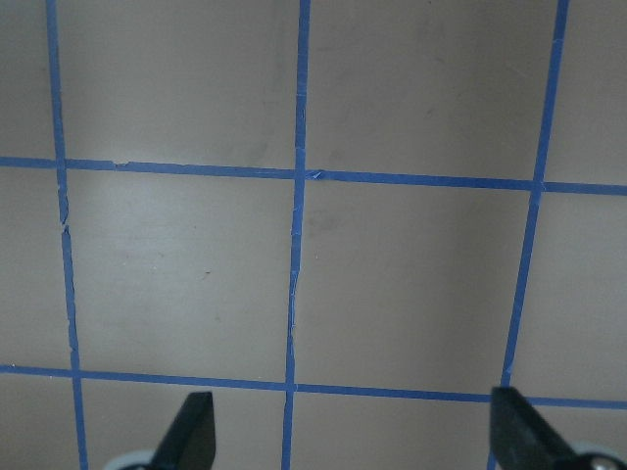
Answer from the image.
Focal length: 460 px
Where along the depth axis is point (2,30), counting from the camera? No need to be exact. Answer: Around 44 centimetres
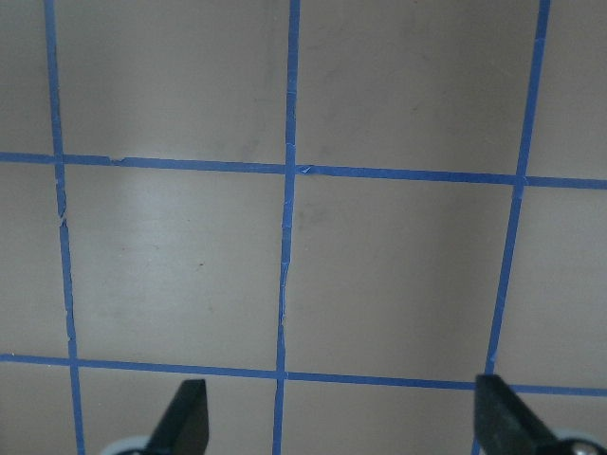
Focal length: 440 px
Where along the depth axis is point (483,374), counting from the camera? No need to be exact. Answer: Around 50 centimetres
